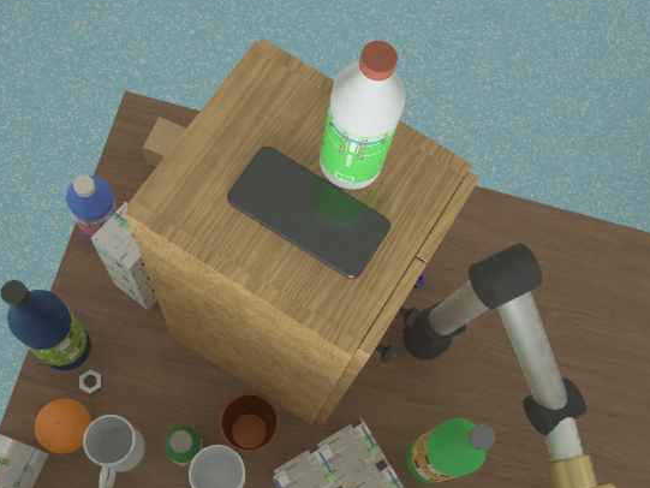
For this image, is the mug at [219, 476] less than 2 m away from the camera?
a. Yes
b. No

a.

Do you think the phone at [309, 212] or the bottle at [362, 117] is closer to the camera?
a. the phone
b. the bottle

b.

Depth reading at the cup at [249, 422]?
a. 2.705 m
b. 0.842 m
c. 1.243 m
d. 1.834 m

c.

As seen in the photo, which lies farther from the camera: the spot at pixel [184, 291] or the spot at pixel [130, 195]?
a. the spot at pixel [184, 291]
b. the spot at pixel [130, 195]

b.

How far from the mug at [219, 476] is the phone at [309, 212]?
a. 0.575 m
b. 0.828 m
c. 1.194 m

a.

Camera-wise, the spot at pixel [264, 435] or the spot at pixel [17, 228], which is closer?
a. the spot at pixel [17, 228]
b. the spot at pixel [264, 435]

b.

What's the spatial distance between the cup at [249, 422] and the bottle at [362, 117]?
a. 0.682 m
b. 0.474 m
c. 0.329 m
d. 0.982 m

a.

